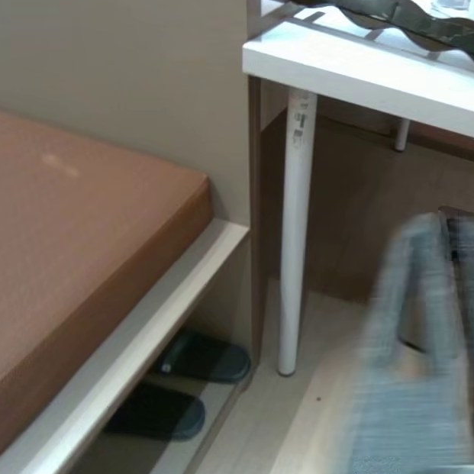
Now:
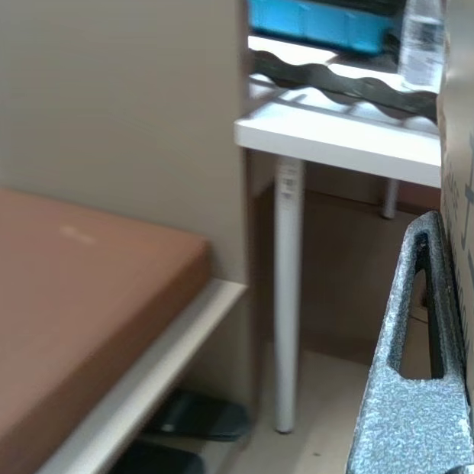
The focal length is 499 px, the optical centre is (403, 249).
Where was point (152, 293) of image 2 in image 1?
[146, 238]
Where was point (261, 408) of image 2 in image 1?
[263, 350]
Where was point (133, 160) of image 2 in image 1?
[125, 82]
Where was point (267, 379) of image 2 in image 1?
[270, 320]
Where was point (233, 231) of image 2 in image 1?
[237, 169]
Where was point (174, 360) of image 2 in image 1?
[172, 310]
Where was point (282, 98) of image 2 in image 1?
[297, 16]
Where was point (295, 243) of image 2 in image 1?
[305, 186]
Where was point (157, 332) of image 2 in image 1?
[153, 279]
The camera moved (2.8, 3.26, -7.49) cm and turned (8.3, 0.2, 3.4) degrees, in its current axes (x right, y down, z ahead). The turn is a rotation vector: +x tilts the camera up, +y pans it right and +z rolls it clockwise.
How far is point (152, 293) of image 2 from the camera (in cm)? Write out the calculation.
Match in image 1: (146, 238)
Lens distortion: small
Without the rotation = (146, 238) rotated by (-8.3, -0.2, -3.4) degrees = (143, 326)
Disparity in y = 326 − 293 = 33 px
Pixels from centre = 326 − 249 = 77 px
Depth = (focal length × move down − pixels from centre × move ahead) / disparity = (499 × 3.26 − 77 × (-7.49)) / 33 = (1626.74 − (-576.73)) / 33 = 2203.47 / 33 = 66.8 cm
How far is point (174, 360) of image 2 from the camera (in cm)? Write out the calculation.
Match in image 1: (172, 310)
Lens distortion: small
Without the rotation = (172, 310) rotated by (-8.3, -0.2, -3.4) degrees = (169, 400)
Disparity in y = 400 − 360 = 40 px
Pixels from centre = 400 − 249 = 151 px
Depth = (focal length × move down − pixels from centre × move ahead) / disparity = (499 × 3.26 − 151 × (-7.49)) / 40 = (1626.74 − (-1130.99)) / 40 = 2757.73 / 40 = 68.9 cm
